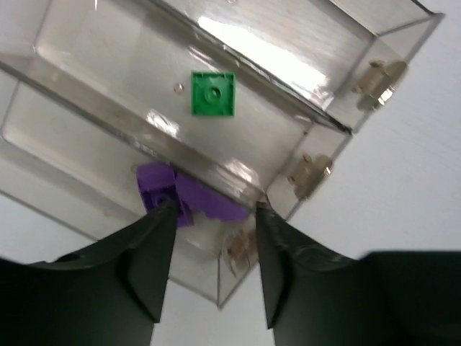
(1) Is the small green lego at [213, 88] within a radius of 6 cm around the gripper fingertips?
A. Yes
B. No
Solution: B.
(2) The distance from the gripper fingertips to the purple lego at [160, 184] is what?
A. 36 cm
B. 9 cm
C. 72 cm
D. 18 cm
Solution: B.
